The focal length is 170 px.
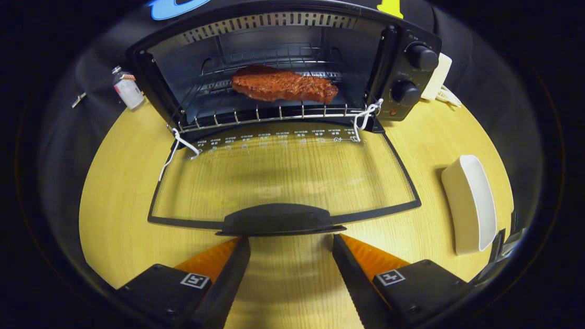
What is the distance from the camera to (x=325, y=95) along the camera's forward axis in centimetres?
14.3

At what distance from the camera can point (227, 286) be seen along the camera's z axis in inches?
2.75

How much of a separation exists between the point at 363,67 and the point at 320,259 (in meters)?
0.254

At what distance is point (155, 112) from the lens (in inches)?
10.62

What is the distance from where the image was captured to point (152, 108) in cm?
27.8

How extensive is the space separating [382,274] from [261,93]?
0.182 meters

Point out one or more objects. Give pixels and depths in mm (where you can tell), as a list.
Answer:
- small white bottle (128,89)
- wooden table (116,195)
- cord (373,107)
- wire rack (268,113)
- white oblong dish (468,203)
- black toaster oven (405,74): 135 mm

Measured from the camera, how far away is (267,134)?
21.7 centimetres

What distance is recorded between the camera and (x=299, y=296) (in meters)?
0.121

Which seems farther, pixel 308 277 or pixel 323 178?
pixel 323 178

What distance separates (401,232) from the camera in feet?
0.496

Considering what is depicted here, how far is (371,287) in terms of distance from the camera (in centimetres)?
5.9

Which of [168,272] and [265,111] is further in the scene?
[265,111]

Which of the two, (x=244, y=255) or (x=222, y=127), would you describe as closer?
(x=244, y=255)

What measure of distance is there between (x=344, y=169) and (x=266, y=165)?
0.294ft

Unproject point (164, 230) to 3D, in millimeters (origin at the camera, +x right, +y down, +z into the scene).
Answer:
(-159, 92, 154)

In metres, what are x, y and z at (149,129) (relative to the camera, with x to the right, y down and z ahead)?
(-0.278, -0.083, 0.243)

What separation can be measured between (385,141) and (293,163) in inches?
5.29
